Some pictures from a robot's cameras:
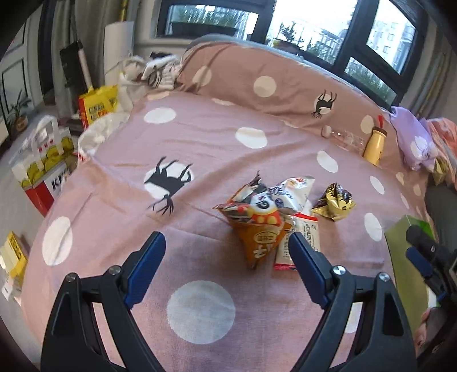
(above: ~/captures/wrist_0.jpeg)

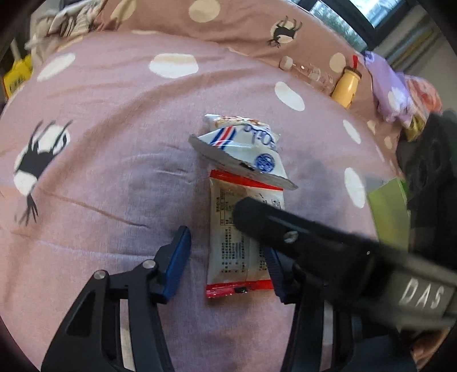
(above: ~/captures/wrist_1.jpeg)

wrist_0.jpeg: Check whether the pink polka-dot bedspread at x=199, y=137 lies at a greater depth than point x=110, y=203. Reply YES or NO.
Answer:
YES.
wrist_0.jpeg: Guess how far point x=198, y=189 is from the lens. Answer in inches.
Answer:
9.2 inches.
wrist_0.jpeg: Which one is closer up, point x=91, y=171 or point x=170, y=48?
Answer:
Point x=91, y=171.
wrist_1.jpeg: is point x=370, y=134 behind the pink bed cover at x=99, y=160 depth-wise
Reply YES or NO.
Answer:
YES.
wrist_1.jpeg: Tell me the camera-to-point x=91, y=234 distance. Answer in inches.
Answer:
3.5 inches.
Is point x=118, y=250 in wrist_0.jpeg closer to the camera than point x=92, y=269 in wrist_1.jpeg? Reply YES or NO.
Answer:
NO.
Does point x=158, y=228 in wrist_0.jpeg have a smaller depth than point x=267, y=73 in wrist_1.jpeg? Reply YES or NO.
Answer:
YES.
